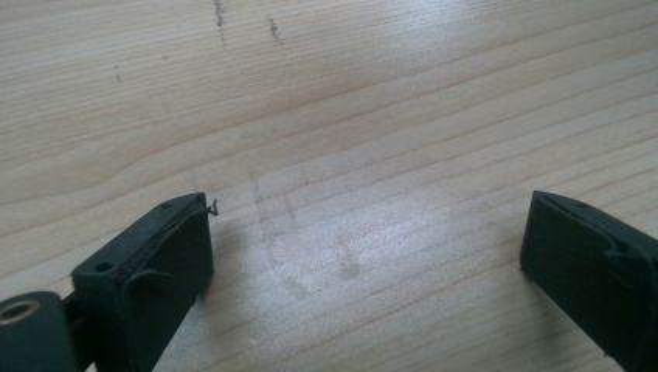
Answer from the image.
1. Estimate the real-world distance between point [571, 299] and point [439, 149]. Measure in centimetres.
5.9 centimetres
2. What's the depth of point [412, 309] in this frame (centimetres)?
9.5 centimetres
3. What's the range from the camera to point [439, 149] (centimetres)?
11.6 centimetres
